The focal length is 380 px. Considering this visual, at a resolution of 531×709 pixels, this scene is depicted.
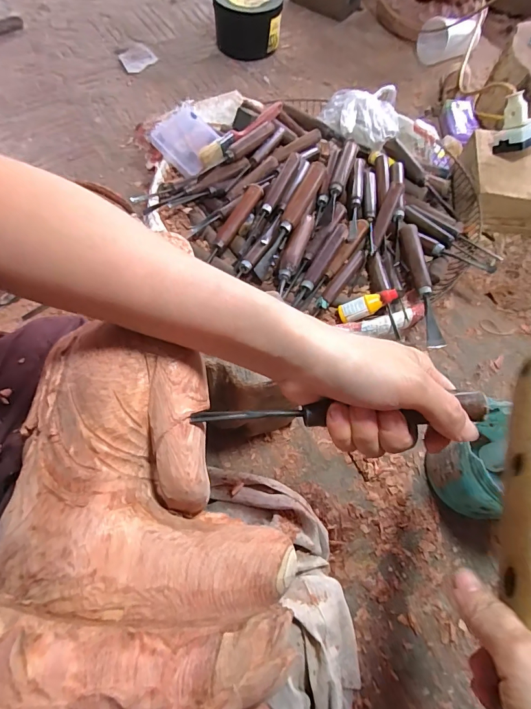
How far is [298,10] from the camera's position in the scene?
92.1 centimetres

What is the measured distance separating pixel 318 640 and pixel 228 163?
0.586 metres

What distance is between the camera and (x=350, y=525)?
0.425m

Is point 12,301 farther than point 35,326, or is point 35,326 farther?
point 12,301

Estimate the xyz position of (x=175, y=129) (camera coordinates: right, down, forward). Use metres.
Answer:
(-0.142, -0.353, 0.597)

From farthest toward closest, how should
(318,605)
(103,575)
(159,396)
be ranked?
(318,605) → (159,396) → (103,575)

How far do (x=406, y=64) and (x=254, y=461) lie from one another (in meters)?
0.896

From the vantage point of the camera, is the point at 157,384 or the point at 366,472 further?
the point at 366,472

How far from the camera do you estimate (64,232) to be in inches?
7.94

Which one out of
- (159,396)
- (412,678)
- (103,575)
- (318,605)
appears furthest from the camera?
(412,678)

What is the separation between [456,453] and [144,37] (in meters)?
1.078

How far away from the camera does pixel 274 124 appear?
0.613 metres

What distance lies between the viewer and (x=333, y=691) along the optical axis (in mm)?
293

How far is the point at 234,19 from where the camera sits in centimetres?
78.8

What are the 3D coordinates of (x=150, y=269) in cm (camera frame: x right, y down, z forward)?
(-6.2, -4.6, 20.6)

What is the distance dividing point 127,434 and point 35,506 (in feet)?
0.214

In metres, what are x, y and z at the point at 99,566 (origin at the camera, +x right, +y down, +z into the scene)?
(-0.086, 0.109, 0.196)

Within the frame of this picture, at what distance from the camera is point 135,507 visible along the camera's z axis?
8.59 inches

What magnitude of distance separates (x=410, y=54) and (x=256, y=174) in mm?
569

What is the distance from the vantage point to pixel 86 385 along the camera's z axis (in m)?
0.239

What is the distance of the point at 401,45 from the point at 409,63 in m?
0.091

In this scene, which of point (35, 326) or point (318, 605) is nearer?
point (318, 605)

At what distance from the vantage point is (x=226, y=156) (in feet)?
1.841
